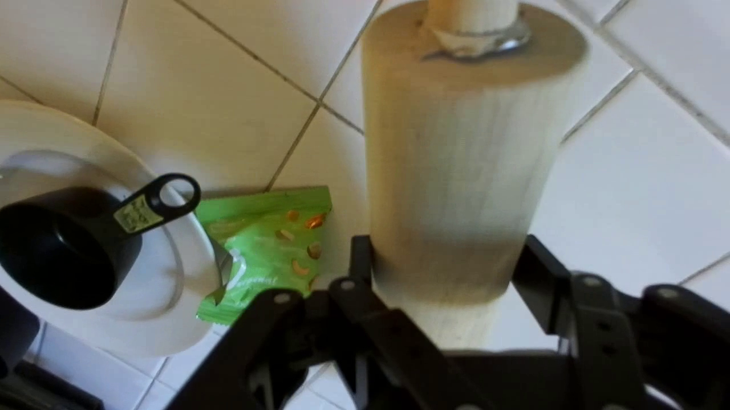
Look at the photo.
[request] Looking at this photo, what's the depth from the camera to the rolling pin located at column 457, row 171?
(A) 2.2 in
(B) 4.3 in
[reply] (B) 4.3 in
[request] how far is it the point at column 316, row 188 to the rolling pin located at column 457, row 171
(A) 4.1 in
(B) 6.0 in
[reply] (B) 6.0 in
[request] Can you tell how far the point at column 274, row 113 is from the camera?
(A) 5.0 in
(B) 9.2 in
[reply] (B) 9.2 in
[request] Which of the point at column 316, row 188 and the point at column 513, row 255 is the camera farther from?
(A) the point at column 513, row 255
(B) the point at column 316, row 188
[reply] (B) the point at column 316, row 188
